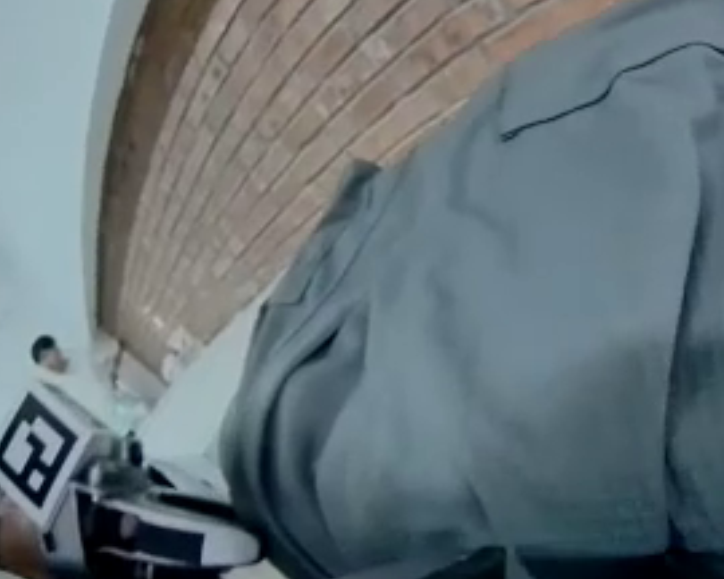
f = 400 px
nearer to lens (the spot at (215, 266) / the spot at (341, 44)) ... the spot at (341, 44)
depth to the spot at (309, 89) ... 0.837m
the spot at (371, 84) observed depth ... 0.751m
measured depth of the spot at (443, 116) ... 0.704m
the spot at (459, 65) depth ... 0.628m
